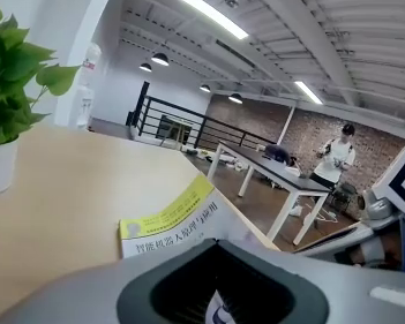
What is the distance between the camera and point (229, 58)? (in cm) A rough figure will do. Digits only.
401

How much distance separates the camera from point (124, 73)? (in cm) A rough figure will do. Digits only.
478

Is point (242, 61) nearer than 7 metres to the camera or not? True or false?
true

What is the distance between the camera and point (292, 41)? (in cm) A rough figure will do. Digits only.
264

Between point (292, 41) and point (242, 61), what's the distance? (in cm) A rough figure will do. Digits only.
148

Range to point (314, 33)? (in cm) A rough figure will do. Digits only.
188

